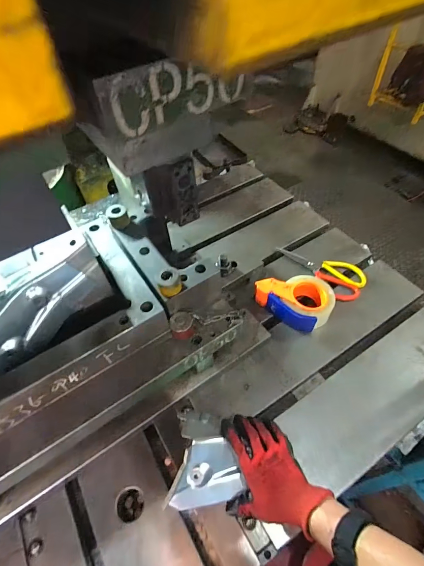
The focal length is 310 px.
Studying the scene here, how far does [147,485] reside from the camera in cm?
52.3

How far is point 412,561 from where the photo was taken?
12.26 inches

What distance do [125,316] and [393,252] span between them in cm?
166.6

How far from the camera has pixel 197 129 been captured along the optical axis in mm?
343

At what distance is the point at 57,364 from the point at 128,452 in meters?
0.23

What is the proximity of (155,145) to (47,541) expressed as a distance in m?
0.61

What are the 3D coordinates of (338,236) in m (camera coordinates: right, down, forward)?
(0.352, -0.129, 0.856)

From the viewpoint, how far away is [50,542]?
485 mm

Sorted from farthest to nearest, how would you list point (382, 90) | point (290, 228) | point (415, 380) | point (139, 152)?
point (382, 90) → point (290, 228) → point (415, 380) → point (139, 152)

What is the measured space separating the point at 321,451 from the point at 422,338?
32.5 cm

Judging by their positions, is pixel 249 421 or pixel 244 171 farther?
pixel 244 171

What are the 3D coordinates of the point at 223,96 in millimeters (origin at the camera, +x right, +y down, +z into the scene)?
(9, -150, 249)

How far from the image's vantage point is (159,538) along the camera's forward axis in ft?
1.58

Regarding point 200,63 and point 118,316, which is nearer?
point 200,63

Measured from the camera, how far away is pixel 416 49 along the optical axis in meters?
2.00

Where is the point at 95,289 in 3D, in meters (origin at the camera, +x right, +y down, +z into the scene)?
(-0.192, 0.011, 0.509)

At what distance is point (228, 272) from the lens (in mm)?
715

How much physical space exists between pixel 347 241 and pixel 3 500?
0.91 metres

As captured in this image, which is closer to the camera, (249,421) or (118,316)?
(118,316)

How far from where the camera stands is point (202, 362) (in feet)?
1.93

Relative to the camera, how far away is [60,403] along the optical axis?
475mm

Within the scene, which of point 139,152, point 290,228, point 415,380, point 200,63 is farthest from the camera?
point 290,228

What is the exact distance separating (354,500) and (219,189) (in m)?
1.20
